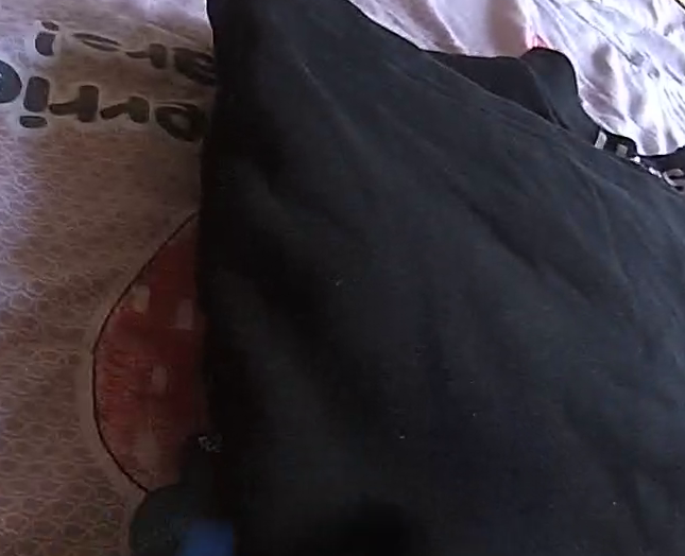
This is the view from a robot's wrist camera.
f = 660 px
Pixel 33,520 and the folded black garment at pixel 486,329: which one is nearer to the camera?
Answer: Pixel 33,520.
Which is closest to the camera between pixel 200,90 and pixel 518,546?
Answer: Pixel 518,546.
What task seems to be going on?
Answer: Someone or something seems to be folding or handling clothes.
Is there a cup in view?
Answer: No, there isn't.
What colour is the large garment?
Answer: It is black.
